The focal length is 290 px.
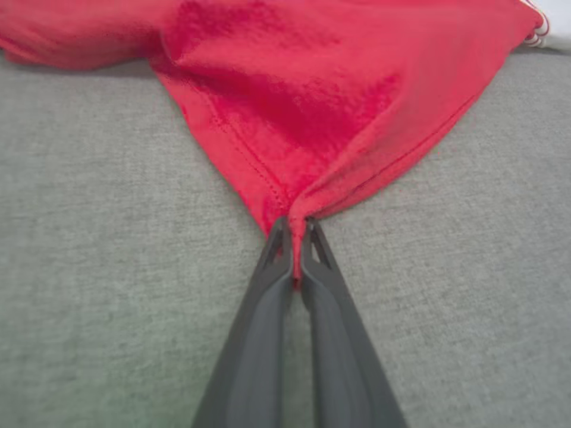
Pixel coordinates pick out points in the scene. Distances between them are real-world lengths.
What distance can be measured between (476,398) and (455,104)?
0.138 metres

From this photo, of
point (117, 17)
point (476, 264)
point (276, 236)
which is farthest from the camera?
point (117, 17)

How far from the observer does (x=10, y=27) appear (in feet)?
0.466

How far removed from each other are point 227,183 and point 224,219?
0.017 meters

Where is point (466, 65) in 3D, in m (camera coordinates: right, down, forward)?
(0.104, -0.086, 0.158)

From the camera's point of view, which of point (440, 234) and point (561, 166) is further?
point (561, 166)

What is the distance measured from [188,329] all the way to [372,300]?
0.061 m

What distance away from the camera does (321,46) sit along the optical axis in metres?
0.139

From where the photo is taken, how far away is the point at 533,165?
14.3 centimetres

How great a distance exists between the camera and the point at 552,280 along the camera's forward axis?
0.366ft

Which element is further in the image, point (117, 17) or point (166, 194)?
point (117, 17)

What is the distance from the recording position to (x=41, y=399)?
80mm

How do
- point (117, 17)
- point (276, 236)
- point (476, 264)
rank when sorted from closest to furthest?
point (276, 236), point (476, 264), point (117, 17)

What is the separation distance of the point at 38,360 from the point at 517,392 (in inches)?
5.80

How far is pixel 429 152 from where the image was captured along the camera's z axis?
0.462ft

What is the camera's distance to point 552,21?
0.681 feet

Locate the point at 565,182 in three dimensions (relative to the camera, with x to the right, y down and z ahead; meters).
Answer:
(0.146, -0.016, 0.140)

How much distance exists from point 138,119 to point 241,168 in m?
0.057

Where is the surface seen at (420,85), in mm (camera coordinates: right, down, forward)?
(64, -61, 133)

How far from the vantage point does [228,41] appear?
0.468 feet

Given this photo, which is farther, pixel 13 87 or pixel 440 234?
pixel 13 87

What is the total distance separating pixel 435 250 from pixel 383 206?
0.088 feet

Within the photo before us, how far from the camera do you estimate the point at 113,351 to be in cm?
8.7
